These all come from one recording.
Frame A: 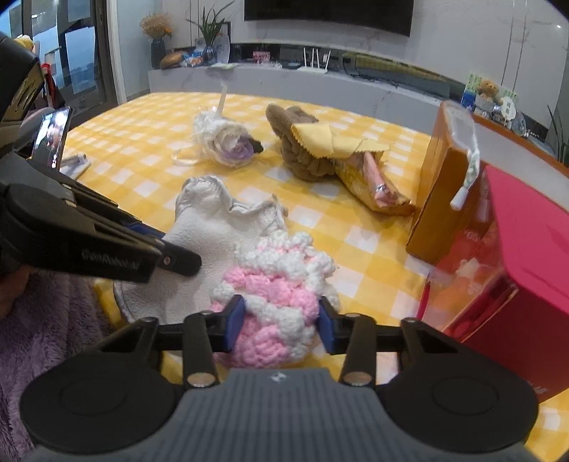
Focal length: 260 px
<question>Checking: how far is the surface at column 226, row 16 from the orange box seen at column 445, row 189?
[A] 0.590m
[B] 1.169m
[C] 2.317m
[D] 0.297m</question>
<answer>C</answer>
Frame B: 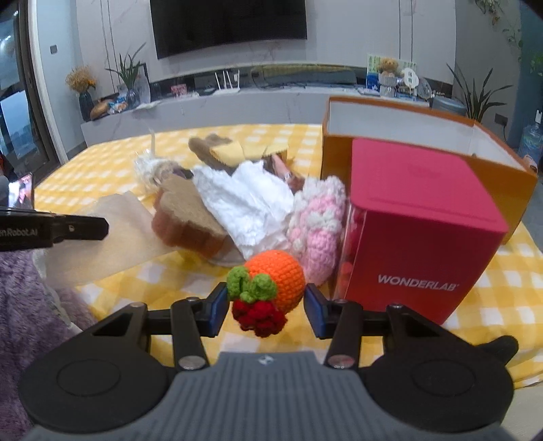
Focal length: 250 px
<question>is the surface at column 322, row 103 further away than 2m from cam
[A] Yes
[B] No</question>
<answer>B</answer>
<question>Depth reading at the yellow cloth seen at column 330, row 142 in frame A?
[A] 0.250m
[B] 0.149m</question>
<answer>A</answer>
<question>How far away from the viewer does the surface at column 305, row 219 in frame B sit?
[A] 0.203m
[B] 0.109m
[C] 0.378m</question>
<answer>A</answer>
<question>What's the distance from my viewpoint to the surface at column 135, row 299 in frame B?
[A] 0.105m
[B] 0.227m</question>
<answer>B</answer>
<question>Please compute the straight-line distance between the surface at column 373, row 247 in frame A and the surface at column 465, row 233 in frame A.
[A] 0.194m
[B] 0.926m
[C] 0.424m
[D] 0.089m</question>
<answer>D</answer>
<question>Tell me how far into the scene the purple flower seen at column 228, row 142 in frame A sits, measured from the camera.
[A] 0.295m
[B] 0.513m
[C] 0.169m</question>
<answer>A</answer>
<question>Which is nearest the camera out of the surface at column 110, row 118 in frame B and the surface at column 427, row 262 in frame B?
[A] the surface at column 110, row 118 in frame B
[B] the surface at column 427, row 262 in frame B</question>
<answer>B</answer>
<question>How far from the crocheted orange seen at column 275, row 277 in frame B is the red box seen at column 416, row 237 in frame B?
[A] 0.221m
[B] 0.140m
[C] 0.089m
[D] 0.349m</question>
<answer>C</answer>
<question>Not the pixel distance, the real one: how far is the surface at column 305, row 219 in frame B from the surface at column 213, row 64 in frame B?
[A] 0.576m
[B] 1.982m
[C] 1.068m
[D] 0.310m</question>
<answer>B</answer>
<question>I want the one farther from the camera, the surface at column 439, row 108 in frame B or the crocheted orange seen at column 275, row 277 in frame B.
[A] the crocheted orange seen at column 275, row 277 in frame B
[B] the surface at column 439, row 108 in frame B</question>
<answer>B</answer>
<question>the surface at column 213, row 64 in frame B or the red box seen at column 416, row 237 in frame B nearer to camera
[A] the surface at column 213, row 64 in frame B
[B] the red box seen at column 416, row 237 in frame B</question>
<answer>B</answer>
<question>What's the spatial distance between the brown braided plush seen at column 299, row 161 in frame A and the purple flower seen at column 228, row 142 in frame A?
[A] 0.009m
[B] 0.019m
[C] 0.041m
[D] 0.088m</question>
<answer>D</answer>
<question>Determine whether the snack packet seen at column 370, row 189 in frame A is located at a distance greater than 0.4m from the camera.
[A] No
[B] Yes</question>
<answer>A</answer>
